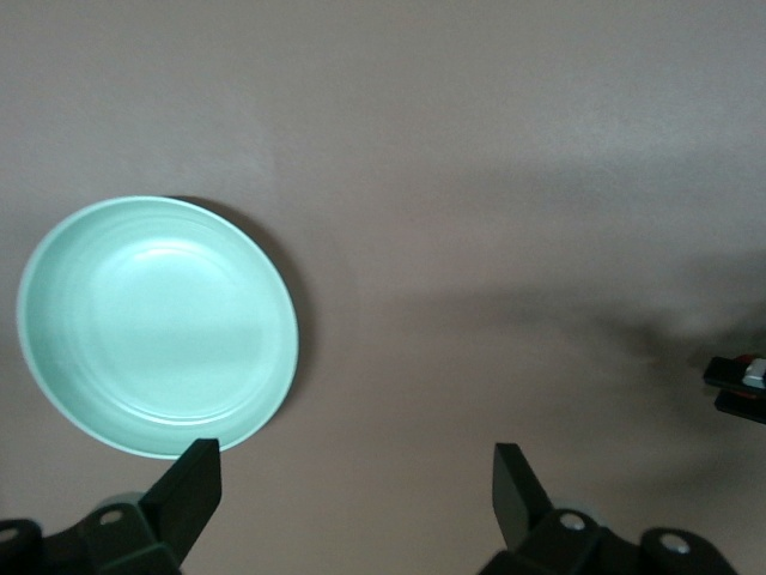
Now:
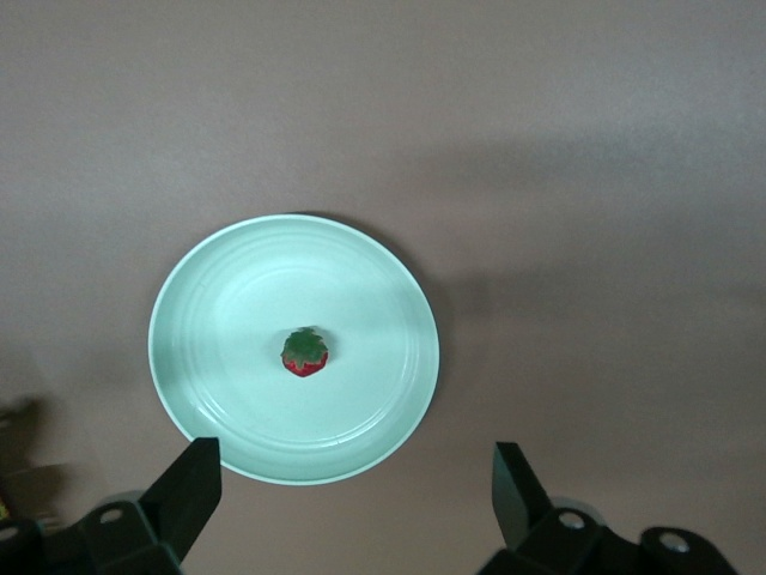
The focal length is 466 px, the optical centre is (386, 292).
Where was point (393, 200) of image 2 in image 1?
[262, 189]
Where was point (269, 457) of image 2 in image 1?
[143, 430]
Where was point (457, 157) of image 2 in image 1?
[323, 150]
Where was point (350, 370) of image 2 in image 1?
[221, 351]
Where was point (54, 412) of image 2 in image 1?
out of view
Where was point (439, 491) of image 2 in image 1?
[313, 475]
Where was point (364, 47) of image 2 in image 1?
[233, 42]
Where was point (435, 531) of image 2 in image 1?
[309, 514]
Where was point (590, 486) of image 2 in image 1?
[460, 479]
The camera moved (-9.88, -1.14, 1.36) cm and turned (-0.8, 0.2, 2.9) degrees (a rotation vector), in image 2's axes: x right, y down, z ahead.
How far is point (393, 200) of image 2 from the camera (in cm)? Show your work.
In image 1: (262, 189)
Lens distortion: small
Corrected for the turn = (262, 189) rotated by (0.8, -0.2, -2.9) degrees = (255, 189)
Shift in x = 255 - 393 = -138 px
Pixels from centre = 255 - 386 = -131 px
Depth = (focal length × move right - pixels from centre × move ahead) / shift = (466 × (-9.88) - (-131) × 1.36) / (-138) = (-4604.08 - (-178.16)) / (-138) = -4425.92 / (-138) = 32.1 cm
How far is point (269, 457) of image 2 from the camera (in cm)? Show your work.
In image 1: (143, 430)
Lens distortion: small
Corrected for the turn = (143, 430) rotated by (0.8, -0.2, -2.9) degrees = (149, 435)
Shift in x = 149 - 269 = -120 px
Pixels from centre = 149 - 386 = -237 px
Depth = (focal length × move right - pixels from centre × move ahead) / shift = (466 × (-9.88) - (-237) × 1.36) / (-120) = (-4604.08 - (-322.32)) / (-120) = -4281.76 / (-120) = 35.7 cm
